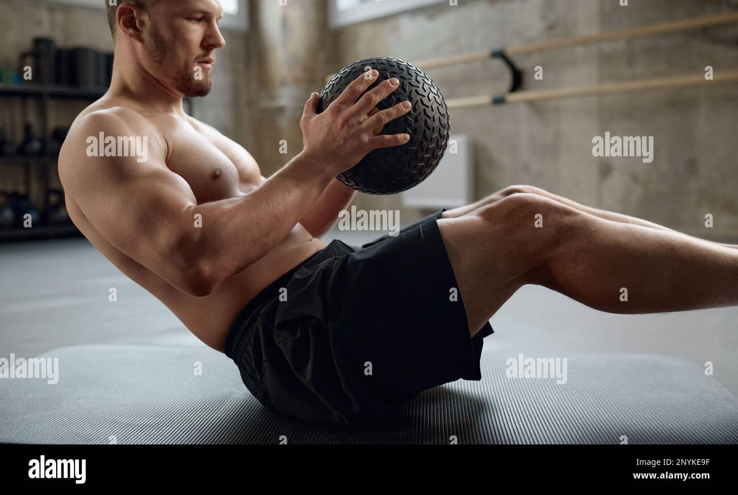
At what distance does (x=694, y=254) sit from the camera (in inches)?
46.4

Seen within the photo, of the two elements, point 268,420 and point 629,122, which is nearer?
point 268,420

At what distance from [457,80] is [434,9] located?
0.77 m

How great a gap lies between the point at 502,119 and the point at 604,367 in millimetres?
4200

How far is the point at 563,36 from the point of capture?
5250mm

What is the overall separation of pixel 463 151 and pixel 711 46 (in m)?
2.12

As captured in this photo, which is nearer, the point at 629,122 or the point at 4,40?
the point at 629,122

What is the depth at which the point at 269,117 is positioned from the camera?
707 cm

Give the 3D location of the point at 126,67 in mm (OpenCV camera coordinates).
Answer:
(-601, -444, 1552)

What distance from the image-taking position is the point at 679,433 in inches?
51.0

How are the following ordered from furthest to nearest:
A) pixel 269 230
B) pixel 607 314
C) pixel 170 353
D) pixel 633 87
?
pixel 633 87 > pixel 607 314 > pixel 170 353 > pixel 269 230

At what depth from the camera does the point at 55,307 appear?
304 cm

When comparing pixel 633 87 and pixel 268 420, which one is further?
pixel 633 87

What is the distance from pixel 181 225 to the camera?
114 centimetres

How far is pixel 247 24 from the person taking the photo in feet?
23.8

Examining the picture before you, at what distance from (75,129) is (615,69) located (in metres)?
4.65

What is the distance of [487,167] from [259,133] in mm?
2795

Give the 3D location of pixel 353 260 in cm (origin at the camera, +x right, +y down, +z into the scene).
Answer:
(-3, 3, 125)

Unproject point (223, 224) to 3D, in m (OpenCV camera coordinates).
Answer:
(-0.27, -0.04, 1.16)

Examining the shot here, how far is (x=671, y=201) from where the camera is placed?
4.82 metres

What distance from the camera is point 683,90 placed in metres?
4.64

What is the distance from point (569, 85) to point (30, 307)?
431cm

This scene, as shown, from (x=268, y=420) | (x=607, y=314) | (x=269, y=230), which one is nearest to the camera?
(x=269, y=230)
